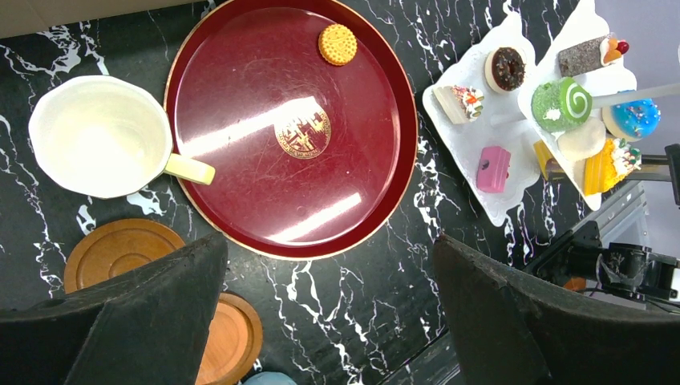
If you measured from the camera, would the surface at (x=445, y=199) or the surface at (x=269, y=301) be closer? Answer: Closer: the surface at (x=269, y=301)
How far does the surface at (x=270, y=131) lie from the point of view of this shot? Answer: Approximately 39.4 cm.
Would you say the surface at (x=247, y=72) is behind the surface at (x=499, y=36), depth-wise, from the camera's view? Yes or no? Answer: no
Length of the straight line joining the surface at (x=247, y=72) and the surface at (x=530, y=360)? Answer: Somewhere around 37.6 cm.
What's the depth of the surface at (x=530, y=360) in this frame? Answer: About 7.5 cm.
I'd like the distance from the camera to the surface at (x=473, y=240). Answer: It's roughly 54.5 cm from the lens.
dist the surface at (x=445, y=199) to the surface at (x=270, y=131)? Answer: It's about 27.9 cm.
